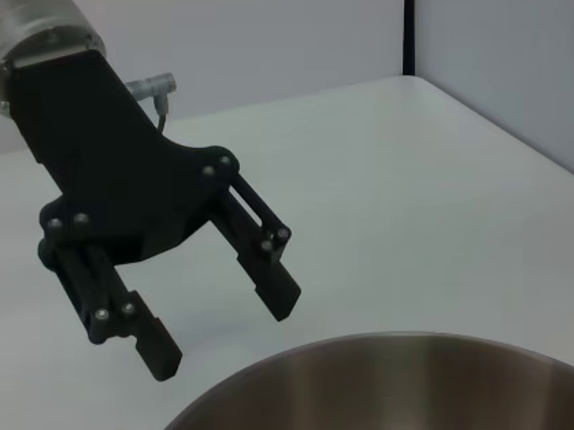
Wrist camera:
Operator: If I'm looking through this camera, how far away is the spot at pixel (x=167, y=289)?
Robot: About 589 mm.
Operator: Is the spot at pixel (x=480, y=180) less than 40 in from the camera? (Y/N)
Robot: Y.
